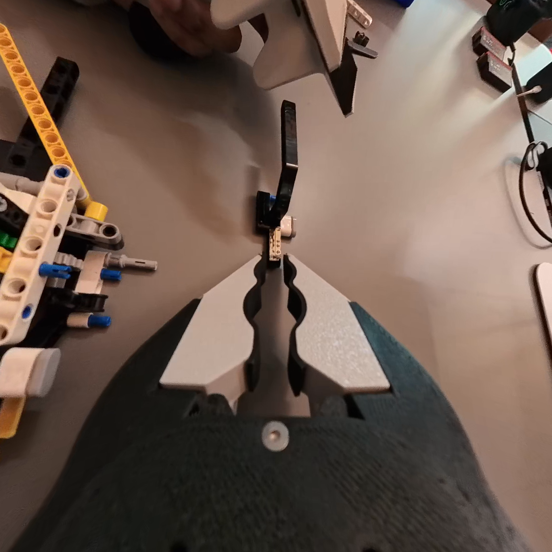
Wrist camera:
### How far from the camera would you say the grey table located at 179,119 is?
~16.4 centimetres.

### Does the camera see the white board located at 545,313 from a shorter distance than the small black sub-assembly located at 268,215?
Nope.

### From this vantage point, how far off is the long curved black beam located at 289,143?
~13.9 centimetres.

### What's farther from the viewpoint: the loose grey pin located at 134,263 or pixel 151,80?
Pixel 151,80.

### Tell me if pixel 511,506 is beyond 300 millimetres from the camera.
Nope.

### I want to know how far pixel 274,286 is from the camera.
~15.4 centimetres.

